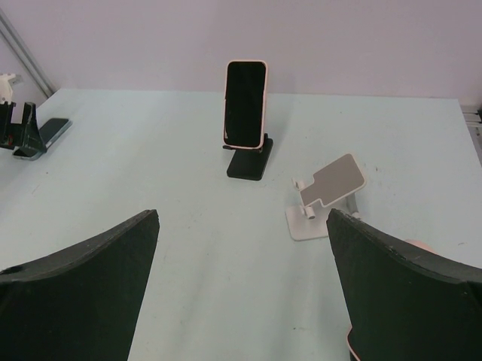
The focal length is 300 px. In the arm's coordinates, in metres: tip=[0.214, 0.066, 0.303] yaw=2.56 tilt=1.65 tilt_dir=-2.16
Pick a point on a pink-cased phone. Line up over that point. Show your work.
Pink-cased phone: pixel (265, 64)
Spot straight below the gripper: (278, 360)
Error right in the picture ≈ 0.021 m (as if seen from straight overhead; perspective puts the point's pixel left of the landing spot)
Error up in the picture ≈ 0.386 m
Picture right, in the arm's axes = (cos(yaw), sin(yaw)) = (cos(2.56), sin(2.56)) = (-0.836, 0.549)
Picture up, in the arm's axes = (-sin(yaw), cos(yaw)) = (-0.549, -0.836)
Move = error right × picture right + error up × picture up = 0.021 × (-0.836, 0.549) + 0.386 × (-0.549, -0.836) = (-0.229, -0.311) m
New position = tip + move = (0.214, 0.066) + (-0.229, -0.311) = (-0.015, -0.245) m
Length of the move = √((-0.229)² + (-0.311)²) = 0.386 m
Lined up already (within 0.02 m)? 0.386 ≥ 0.02, so no
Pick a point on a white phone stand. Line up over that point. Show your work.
White phone stand: pixel (337, 182)
Spot straight below the gripper: (278, 360)
Error right in the picture ≈ 0.100 m
Error up in the picture ≈ 0.184 m
Picture right, in the arm's axes = (cos(yaw), sin(yaw)) = (cos(2.56), sin(2.56)) = (-0.836, 0.549)
Picture up, in the arm's axes = (-sin(yaw), cos(yaw)) = (-0.549, -0.836)
Move = error right × picture right + error up × picture up = 0.100 × (-0.836, 0.549) + 0.184 × (-0.549, -0.836) = (-0.185, -0.099) m
New position = tip + move = (0.214, 0.066) + (-0.185, -0.099) = (0.029, -0.033) m
Length of the move = √((-0.185)² + (-0.099)²) = 0.210 m
Lined up already (within 0.02 m)? 0.210 ≥ 0.02, so no
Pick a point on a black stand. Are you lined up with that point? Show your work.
Black stand: pixel (248, 162)
Spot straight below the gripper: (278, 360)
Error right in the picture ≈ -0.030 m
Error up in the picture ≈ 0.339 m
Picture right, in the arm's axes = (cos(yaw), sin(yaw)) = (cos(2.56), sin(2.56)) = (-0.836, 0.549)
Picture up, in the arm's axes = (-sin(yaw), cos(yaw)) = (-0.549, -0.836)
Move = error right × picture right + error up × picture up = -0.030 × (-0.836, 0.549) + 0.339 × (-0.549, -0.836) = (-0.161, -0.300) m
New position = tip + move = (0.214, 0.066) + (-0.161, -0.300) = (0.053, -0.234) m
Length of the move = √((-0.161)² + (-0.300)²) = 0.340 m
Lined up (within 0.02 m)? 0.340 ≥ 0.02, so no
